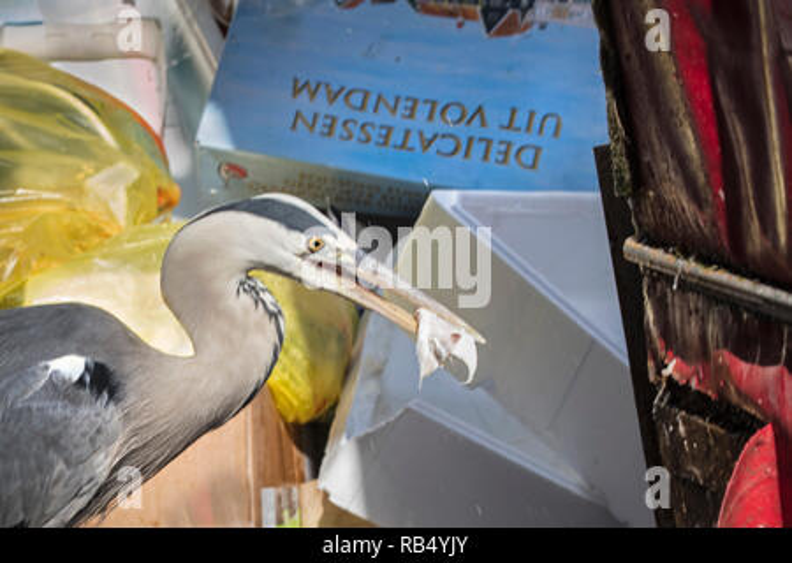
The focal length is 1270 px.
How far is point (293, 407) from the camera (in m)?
1.069
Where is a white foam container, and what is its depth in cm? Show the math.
Position in the image: (518, 393)
Edge pixels: (423, 523), (599, 199)
Apparent span = √((599 − 423)² + (523 − 199)²) = 369 px
True span ≈ 29.0 cm
Distance = focal length × true span ÷ apparent span = 1270 × 29.0 ÷ 369 = 99.8 cm
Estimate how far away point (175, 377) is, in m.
0.745
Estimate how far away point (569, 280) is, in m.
0.962
